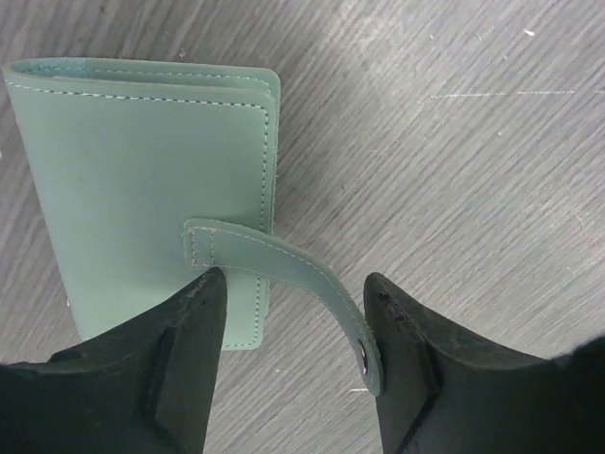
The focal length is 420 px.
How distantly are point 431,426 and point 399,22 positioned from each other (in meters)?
0.115

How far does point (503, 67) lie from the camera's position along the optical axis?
0.139 m

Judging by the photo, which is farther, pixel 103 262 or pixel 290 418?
pixel 290 418

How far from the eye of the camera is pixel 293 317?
0.186m

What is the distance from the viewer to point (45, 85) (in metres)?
0.111

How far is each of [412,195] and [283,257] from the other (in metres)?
0.059

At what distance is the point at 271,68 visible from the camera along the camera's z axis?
0.135 metres

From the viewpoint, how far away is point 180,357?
3.68 inches

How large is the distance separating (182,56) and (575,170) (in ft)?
0.485

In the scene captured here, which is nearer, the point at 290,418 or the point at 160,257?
the point at 160,257

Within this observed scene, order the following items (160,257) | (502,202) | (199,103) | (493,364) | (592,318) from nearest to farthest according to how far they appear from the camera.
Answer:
(493,364) < (199,103) < (160,257) < (502,202) < (592,318)

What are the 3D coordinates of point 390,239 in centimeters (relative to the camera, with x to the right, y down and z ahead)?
(3.5, 0.5, 16.9)

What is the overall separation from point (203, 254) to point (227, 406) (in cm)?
10.9

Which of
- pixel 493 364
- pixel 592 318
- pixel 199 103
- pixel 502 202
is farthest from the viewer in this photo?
pixel 592 318

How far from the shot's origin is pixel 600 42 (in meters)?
0.136

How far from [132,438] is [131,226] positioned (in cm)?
8.1

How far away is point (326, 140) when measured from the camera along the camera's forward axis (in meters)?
0.148

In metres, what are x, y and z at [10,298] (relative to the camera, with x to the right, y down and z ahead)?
(-0.123, 0.030, 0.173)

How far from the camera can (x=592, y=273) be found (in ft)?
0.599

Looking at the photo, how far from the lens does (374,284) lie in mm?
131

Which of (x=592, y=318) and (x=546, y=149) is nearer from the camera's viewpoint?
(x=546, y=149)

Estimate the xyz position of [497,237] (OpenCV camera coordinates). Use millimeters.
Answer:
(79, 4, 171)

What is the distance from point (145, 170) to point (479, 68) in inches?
4.43
